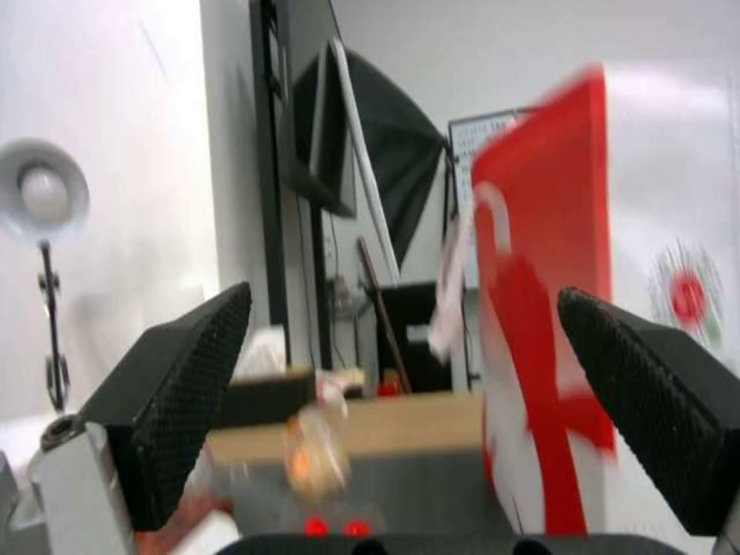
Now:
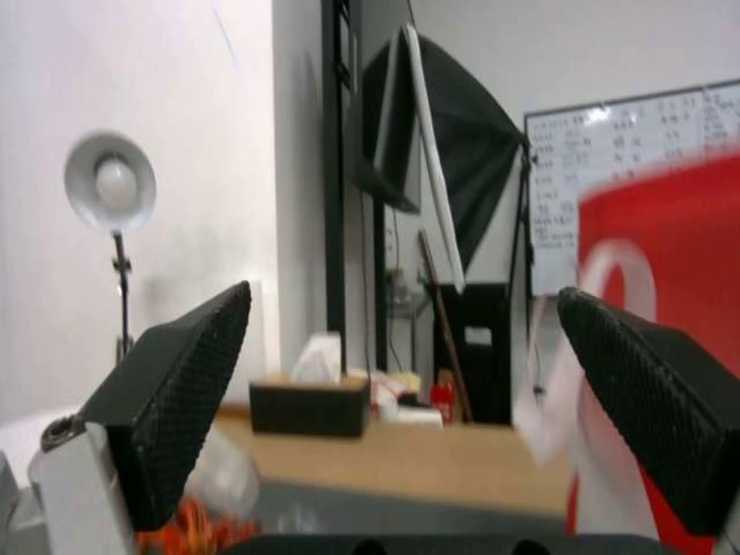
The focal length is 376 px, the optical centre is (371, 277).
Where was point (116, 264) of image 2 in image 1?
[42, 280]
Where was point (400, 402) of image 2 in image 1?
[346, 397]
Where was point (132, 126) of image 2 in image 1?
[53, 140]
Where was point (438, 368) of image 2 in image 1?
[383, 368]
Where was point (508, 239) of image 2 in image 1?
[437, 238]
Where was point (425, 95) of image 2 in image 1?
[354, 105]
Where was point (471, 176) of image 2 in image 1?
[400, 178]
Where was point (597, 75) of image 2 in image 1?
[509, 86]
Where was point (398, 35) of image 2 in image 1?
[326, 49]
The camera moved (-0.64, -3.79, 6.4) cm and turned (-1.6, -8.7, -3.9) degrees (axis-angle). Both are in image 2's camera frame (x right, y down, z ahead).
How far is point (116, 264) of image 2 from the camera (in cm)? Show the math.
Same point in image 1: (42, 280)
Lens distortion: small
Without the rotation = (42, 280) rotated by (1.6, 8.7, 3.9) degrees = (132, 252)
Shift in x = 132 - 116 = 16 px
Pixels from centre = 132 - 371 = -239 px
Depth = (focal length * move right - pixels from centre * move ahead) / shift = (376 * (-0.64) - (-239) * 6.4) / 16 = (-240.64 - (-1529.6)) / 16 = 1288.96 / 16 = 80.6 cm
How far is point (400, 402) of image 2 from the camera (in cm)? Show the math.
Same point in image 1: (346, 397)
Lens distortion: small, but non-square pixels can throw off triangulation
Depth by eye: about 128.2 cm
